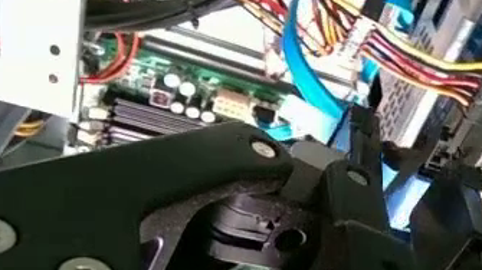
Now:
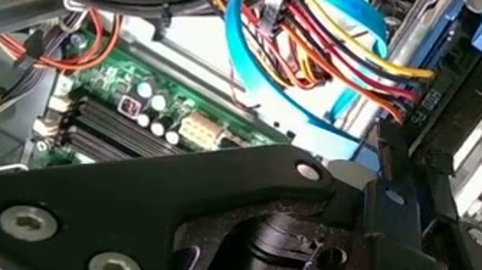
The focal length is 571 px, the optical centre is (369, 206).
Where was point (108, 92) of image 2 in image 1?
[135, 89]
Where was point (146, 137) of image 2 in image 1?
[181, 121]
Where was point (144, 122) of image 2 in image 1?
[178, 109]
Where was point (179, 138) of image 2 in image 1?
[214, 116]
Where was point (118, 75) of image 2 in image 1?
[141, 71]
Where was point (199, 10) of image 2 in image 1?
[222, 6]
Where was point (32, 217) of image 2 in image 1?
on the gripper
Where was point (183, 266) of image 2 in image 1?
on the gripper
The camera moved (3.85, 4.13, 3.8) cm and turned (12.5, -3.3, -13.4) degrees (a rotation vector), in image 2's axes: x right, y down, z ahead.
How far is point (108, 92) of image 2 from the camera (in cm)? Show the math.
In image 1: (135, 89)
Lens distortion: small
With the camera's turn undone = (135, 89) rotated by (-12.5, 3.3, 13.4) degrees = (196, 171)
Parallax in x = 196 − 108 = 88 px
Pixels from centre = 196 − 369 = -173 px
Depth = (focal length × move right − pixels from centre × move ahead) ÷ parallax = (571 × 3.85 − (-173) × 3.8) ÷ 88 = (2198.35 − (-657.4)) ÷ 88 = 2855.75 ÷ 88 = 32.5 cm
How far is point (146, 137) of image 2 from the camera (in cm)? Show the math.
In image 1: (181, 121)
Lens distortion: small
With the camera's turn undone = (181, 121) rotated by (-12.5, 3.3, 13.4) degrees = (229, 209)
Parallax in x = 229 − 146 = 83 px
Pixels from centre = 229 − 369 = -140 px
Depth = (focal length × move right − pixels from centre × move ahead) ÷ parallax = (571 × 3.85 − (-140) × 3.8) ÷ 83 = (2198.35 − (-532)) ÷ 83 = 2730.35 ÷ 83 = 32.9 cm
